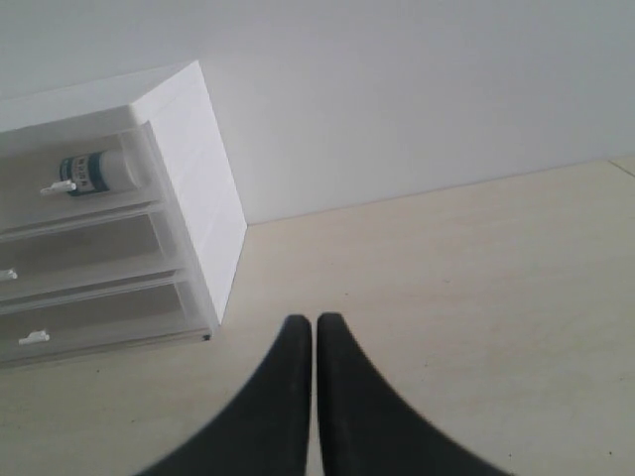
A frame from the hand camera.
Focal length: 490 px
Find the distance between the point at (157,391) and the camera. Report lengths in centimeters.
Around 43.4 centimeters.
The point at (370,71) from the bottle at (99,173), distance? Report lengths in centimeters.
Around 35.1 centimeters.
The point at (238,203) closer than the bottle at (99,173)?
No.
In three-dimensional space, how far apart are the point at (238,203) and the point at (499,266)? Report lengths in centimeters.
Around 35.8 centimeters.
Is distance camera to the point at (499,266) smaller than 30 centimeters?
No.
